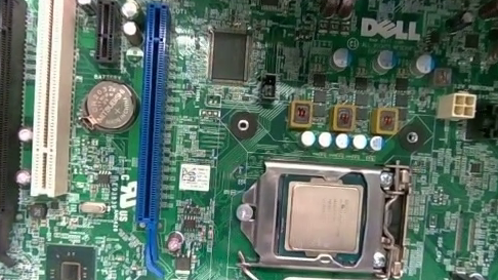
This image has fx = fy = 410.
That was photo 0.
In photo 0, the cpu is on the right.
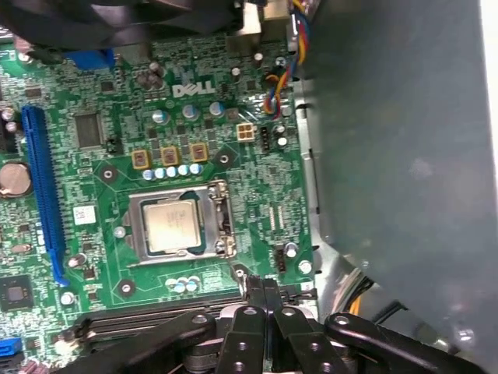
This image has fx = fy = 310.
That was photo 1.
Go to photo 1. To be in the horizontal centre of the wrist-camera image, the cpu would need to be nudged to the right.
